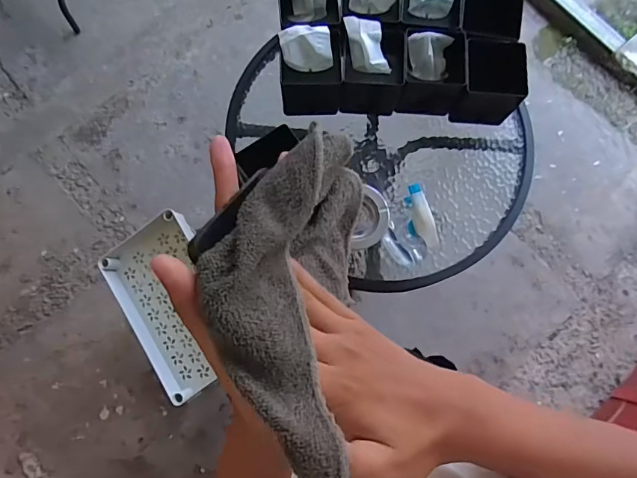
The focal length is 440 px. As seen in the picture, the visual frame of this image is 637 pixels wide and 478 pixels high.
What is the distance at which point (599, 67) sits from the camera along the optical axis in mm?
1784

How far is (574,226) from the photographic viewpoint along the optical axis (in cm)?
161.5

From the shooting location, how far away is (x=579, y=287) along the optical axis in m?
1.578

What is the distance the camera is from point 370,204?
77.8cm

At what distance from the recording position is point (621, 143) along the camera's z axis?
5.695ft

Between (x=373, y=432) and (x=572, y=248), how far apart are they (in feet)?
5.355

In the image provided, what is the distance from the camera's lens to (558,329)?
5.072 feet

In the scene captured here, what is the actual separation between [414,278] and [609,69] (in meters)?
1.576

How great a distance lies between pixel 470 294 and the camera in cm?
153.5

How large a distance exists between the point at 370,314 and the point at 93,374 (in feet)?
3.113

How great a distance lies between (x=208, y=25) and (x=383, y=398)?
1.854 metres

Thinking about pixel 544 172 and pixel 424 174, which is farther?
pixel 544 172

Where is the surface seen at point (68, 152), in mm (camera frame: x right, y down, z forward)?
(-935, -323, 1648)

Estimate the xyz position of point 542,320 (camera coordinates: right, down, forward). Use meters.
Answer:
(0.789, 0.286, 1.554)

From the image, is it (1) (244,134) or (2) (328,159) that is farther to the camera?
(1) (244,134)

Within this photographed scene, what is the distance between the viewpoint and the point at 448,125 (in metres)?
0.899

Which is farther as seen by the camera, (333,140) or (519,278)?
(519,278)

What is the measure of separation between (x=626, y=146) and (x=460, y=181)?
1298 mm

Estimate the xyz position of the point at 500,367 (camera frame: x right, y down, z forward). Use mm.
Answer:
(619, 438, 1499)

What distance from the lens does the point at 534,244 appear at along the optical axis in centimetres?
160.4

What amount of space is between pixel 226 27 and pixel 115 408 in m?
1.483

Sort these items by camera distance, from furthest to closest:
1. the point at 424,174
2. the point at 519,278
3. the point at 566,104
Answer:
the point at 566,104 → the point at 519,278 → the point at 424,174

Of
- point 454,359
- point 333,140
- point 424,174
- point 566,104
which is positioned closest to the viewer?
point 333,140
